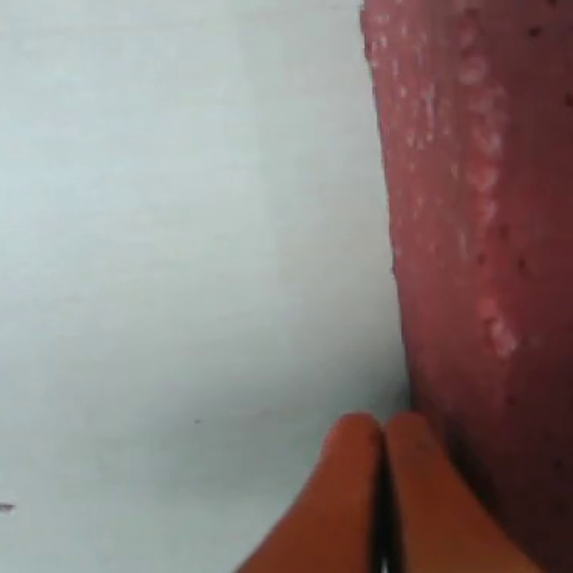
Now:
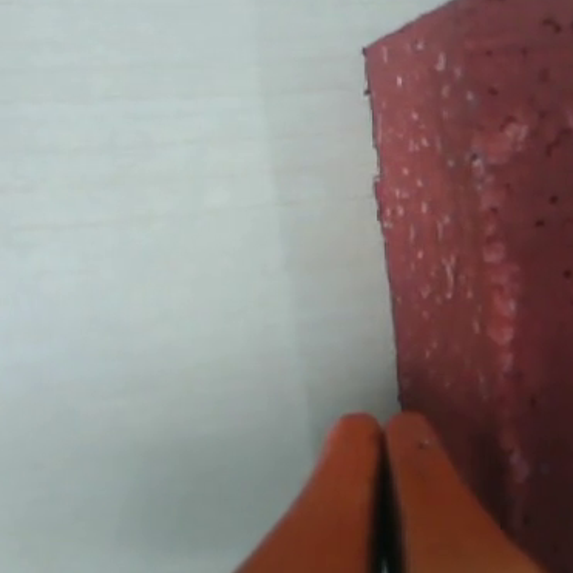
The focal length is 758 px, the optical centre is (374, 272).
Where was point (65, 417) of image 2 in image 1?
[80, 266]
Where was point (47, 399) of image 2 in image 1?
[58, 246]
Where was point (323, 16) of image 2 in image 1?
out of view
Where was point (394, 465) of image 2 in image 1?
on the gripper
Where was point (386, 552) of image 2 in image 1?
on the gripper
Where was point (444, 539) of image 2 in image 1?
on the gripper
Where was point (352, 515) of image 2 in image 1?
on the gripper
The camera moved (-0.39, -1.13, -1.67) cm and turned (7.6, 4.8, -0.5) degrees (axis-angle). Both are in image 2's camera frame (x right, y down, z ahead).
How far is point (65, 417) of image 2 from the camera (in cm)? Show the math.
Same point in image 1: (80, 266)
Lens distortion: small
With the camera's turn undone = (80, 266) rotated by (-7.6, -4.8, 0.5) degrees = (1, 366)
Parallax in x = 1 - 65 = -64 px
Pixels from centre = 1 - 374 = -373 px
Depth = (focal length * move right - pixels from centre * move ahead) / parallax = (758 * (-0.39) - (-373) * (-1.67)) / (-64) = (-295.62 - 622.91) / (-64) = -918.53 / (-64) = 14.4 cm
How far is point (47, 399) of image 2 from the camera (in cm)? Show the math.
Same point in image 1: (58, 246)
Lens distortion: small
With the camera's turn undone = (58, 246) rotated by (-7.6, -4.8, 0.5) degrees = (-21, 345)
Parallax in x = -21 - 47 = -68 px
Pixels from centre = -21 - 374 = -395 px
Depth = (focal length * move right - pixels from centre * move ahead) / parallax = (758 * (-0.39) - (-395) * (-1.67)) / (-68) = (-295.62 - 659.65) / (-68) = -955.27 / (-68) = 14.0 cm
